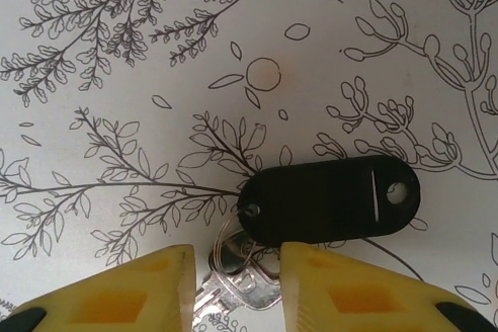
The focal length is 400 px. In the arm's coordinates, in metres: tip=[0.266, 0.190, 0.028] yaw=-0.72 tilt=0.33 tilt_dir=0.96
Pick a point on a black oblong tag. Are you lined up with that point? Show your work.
Black oblong tag: pixel (363, 196)
Going straight down, the gripper lands at: (238, 233)
Error right in the image ≈ 0.035 m
Error up in the image ≈ 0.010 m
Image right, in the arm's axes = (cos(yaw), sin(yaw)) = (cos(-0.72), sin(-0.72)) = (0.752, -0.659)
Image up, in the arm's axes = (-sin(yaw), cos(yaw)) = (0.659, 0.752)
Move = error right × image right + error up × image up = 0.035 × (0.752, -0.659) + 0.010 × (0.659, 0.752) = (0.033, -0.016) m
Goal = tip + move = (0.266, 0.190) + (0.033, -0.016) = (0.299, 0.174) m
Length of the move = √(0.033² + (-0.016)²) = 0.037 m
Lined up (within 0.02 m)? 0.037 ≥ 0.02, so no
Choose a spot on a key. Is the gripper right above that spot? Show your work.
Key: pixel (253, 288)
Going straight down, the gripper lands at: (238, 233)
Error right in the image ≈ 0.005 m
Error up in the image ≈ -0.017 m
Image right, in the arm's axes = (cos(yaw), sin(yaw)) = (cos(-0.72), sin(-0.72)) = (0.752, -0.659)
Image up, in the arm's axes = (-sin(yaw), cos(yaw)) = (0.659, 0.752)
Move = error right × image right + error up × image up = 0.005 × (0.752, -0.659) + (-0.017) × (0.659, 0.752) = (-0.007, -0.016) m
Goal = tip + move = (0.266, 0.190) + (-0.007, -0.016) = (0.259, 0.174) m
Length of the move = √((-0.007)² + (-0.016)²) = 0.017 m
Lined up (within 0.02 m)? 0.017 < 0.02, so yes
